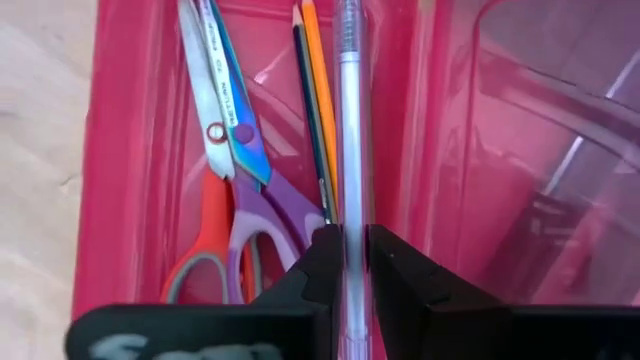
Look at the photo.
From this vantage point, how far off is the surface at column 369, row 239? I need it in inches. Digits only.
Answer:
3.8
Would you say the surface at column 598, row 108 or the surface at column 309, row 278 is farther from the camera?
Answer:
surface at column 598, row 108
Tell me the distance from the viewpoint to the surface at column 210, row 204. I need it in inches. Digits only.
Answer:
6.6
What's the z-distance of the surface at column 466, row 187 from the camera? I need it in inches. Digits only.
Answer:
7.5
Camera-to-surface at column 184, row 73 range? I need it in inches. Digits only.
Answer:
6.9
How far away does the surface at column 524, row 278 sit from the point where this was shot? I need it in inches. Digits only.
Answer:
7.8
